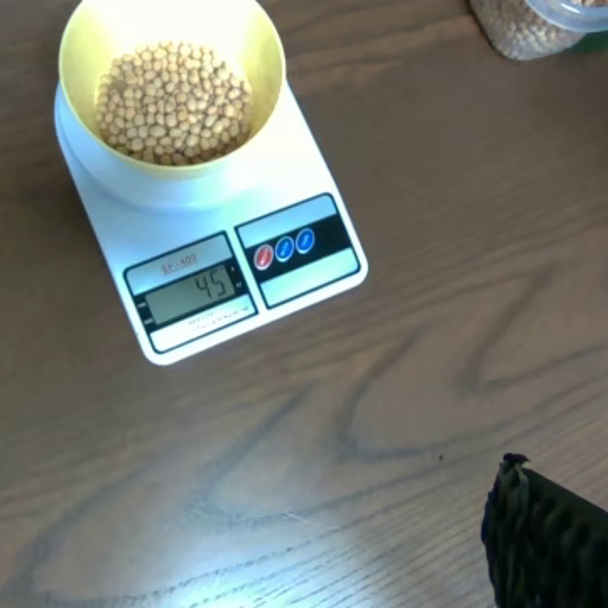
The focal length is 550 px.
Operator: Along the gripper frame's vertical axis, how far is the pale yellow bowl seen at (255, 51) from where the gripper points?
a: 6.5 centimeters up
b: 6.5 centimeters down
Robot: a
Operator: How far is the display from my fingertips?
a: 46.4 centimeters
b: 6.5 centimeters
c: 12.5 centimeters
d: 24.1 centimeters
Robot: d
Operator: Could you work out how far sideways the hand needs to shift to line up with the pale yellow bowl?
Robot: 1.1 centimeters to the right.
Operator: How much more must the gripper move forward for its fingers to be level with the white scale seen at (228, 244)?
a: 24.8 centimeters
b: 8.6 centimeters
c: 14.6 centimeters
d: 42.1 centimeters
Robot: a
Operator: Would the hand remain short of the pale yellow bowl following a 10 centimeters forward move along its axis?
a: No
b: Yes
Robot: b
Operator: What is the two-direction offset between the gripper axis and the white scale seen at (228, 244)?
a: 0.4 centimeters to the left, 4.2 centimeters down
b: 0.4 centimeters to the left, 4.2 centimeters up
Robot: a
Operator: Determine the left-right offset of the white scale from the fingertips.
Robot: 0.4 centimeters to the left.
